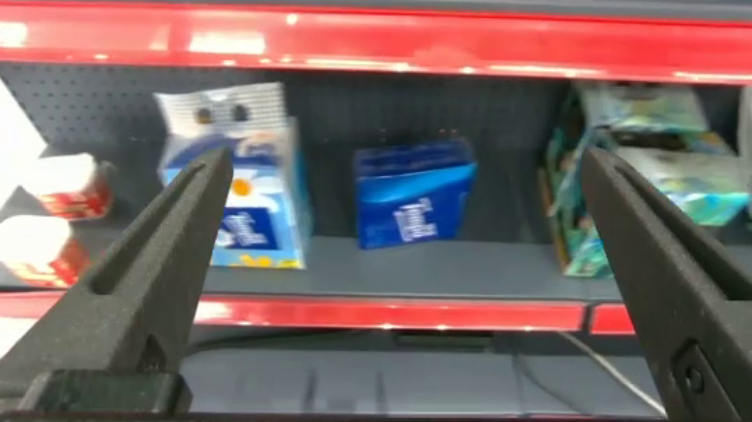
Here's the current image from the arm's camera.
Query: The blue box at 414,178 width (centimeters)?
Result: 15.3 cm
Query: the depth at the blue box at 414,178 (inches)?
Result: 23.3 in
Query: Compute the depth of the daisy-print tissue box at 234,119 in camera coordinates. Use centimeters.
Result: 53.7 cm
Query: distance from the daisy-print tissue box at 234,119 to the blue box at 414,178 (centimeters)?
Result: 23.1 cm
